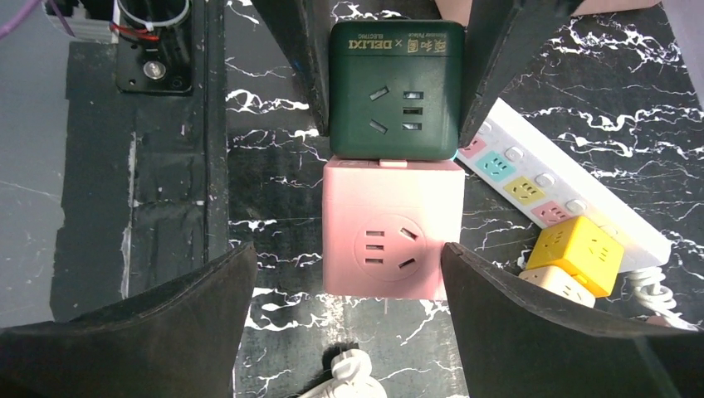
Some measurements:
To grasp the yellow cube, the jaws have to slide right.
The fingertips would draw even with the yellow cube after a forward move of 108 mm.
